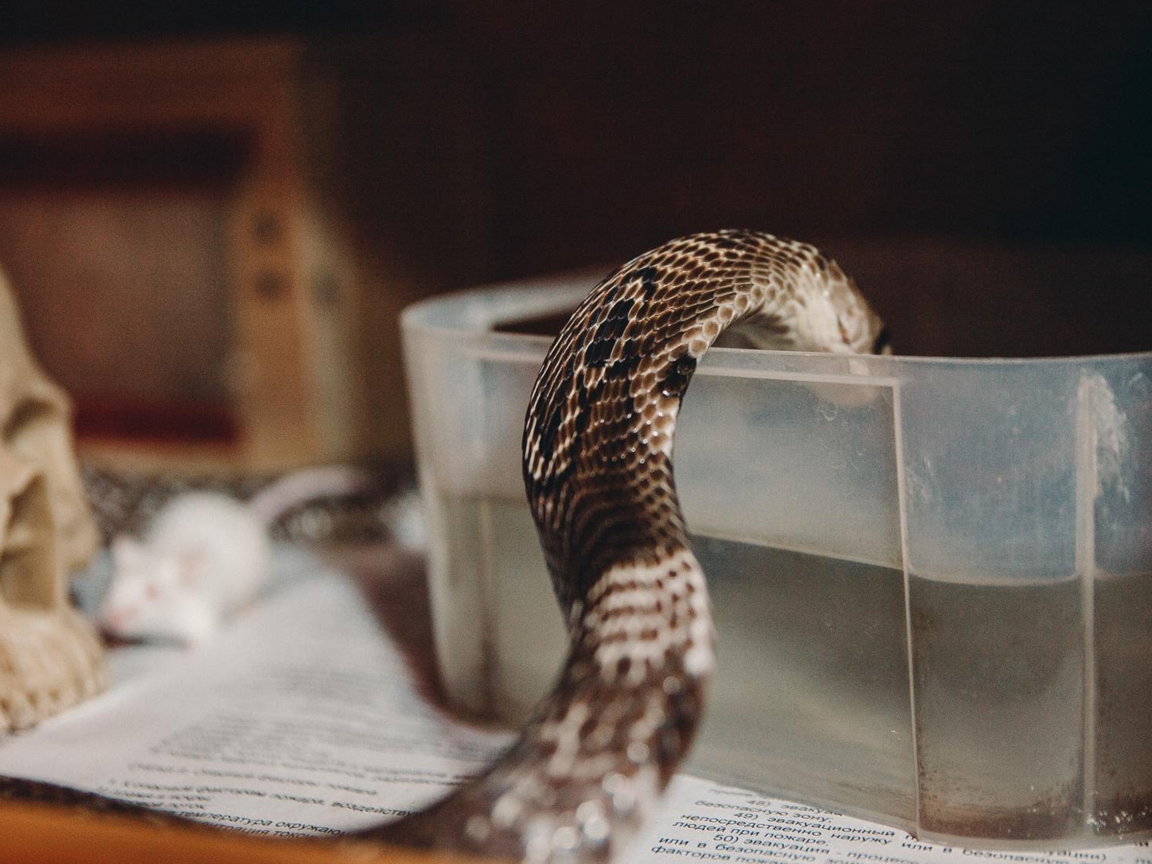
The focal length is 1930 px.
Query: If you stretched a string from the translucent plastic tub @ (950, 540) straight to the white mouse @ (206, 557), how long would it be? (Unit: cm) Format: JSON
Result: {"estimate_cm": 26}
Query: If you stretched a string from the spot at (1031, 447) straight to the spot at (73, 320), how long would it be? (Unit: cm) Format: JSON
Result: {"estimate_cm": 48}
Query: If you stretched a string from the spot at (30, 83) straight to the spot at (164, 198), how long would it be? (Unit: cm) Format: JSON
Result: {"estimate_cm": 6}
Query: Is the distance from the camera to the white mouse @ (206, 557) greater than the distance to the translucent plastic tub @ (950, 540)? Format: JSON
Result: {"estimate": true}
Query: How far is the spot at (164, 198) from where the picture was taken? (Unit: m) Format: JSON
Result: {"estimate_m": 0.73}
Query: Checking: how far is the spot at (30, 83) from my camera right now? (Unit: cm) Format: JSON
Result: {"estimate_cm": 72}
